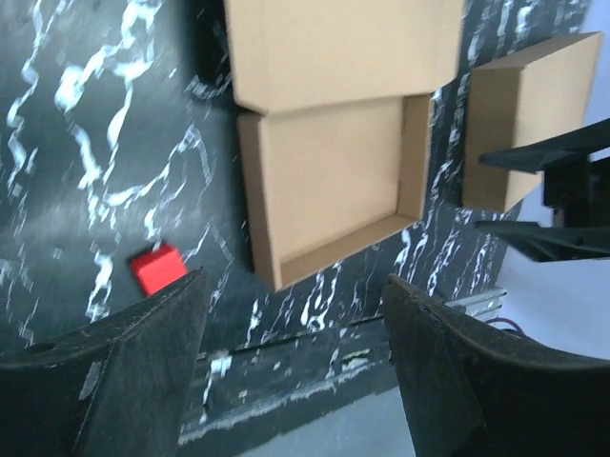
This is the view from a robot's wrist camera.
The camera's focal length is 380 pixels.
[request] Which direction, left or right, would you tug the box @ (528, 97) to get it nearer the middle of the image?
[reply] left
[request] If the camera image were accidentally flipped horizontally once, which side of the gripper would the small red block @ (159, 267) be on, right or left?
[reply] right
